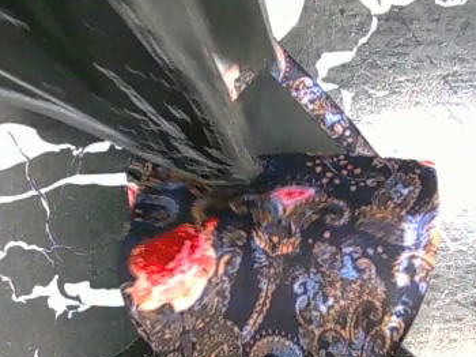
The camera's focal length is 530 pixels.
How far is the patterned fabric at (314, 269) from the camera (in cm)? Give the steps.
Actual span: about 6.6 cm
Edges: (122, 254), (427, 279)
Span in the image = sqrt((427 - 122)^2 + (279 - 254)^2) = 306 px
Distance from the camera = focal length * actual span / span in the image = 530 * 6.6 / 306 = 11.4 cm
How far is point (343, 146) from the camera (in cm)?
14.1
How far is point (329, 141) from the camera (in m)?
0.14
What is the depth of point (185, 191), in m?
0.12
